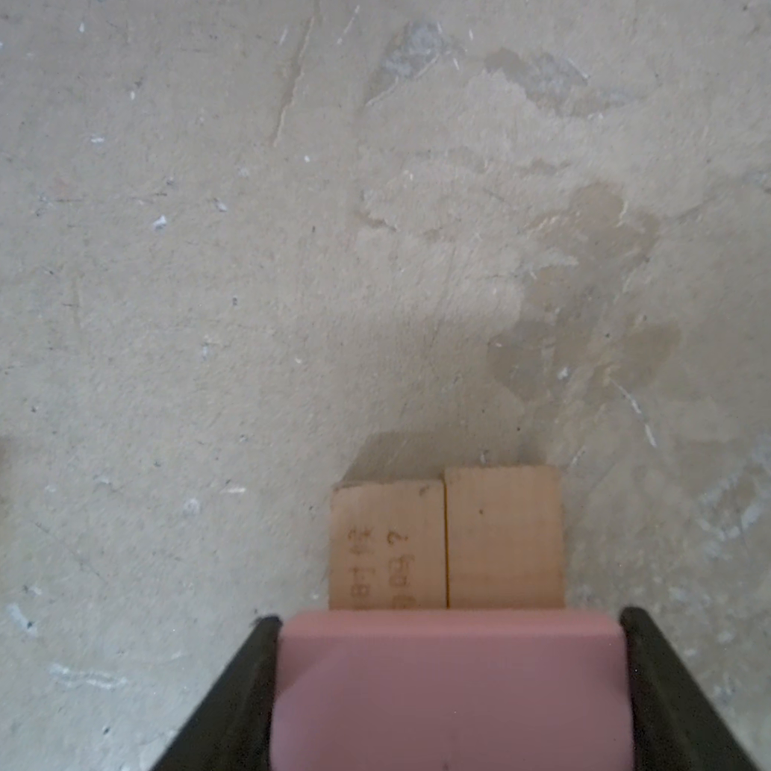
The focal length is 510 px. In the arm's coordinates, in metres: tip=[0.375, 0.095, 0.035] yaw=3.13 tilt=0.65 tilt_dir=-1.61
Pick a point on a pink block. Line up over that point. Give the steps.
Pink block: pixel (436, 710)
Spot straight below the gripper: (433, 649)
Error right in the picture ≈ 0.000 m
Error up in the picture ≈ -0.001 m
Picture right, in the arm's axes = (cos(yaw), sin(yaw)) = (cos(3.13), sin(3.13)) = (-1.000, 0.012)
Picture up, in the arm's axes = (-sin(yaw), cos(yaw)) = (-0.012, -1.000)
Move = error right · picture right + error up · picture up = 0.000 · (-1.000, 0.012) + (-0.001) · (-0.012, -1.000) = (0.000, 0.001) m
New position = tip + move = (0.375, 0.095) + (0.000, 0.001) = (0.375, 0.096) m
Length of the move = √(0.000² + 0.001²) = 0.001 m
Lined up already (within 0.02 m)? 0.001 < 0.02, so yes
